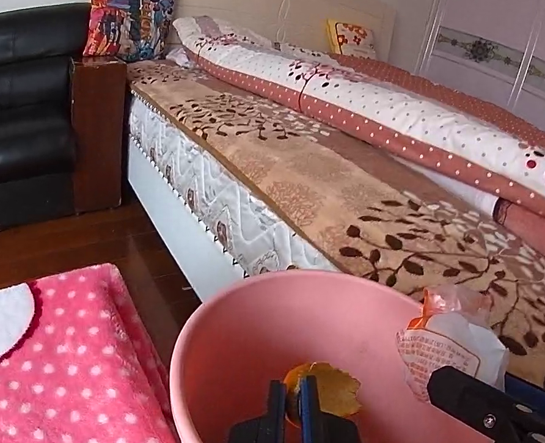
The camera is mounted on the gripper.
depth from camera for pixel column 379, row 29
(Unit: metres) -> 2.256 m
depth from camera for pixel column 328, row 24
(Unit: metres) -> 2.019 m
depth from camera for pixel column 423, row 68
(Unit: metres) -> 2.685 m
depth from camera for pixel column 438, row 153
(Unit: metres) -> 0.572 m
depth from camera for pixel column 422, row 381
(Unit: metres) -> 0.157 m
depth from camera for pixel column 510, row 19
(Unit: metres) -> 2.021 m
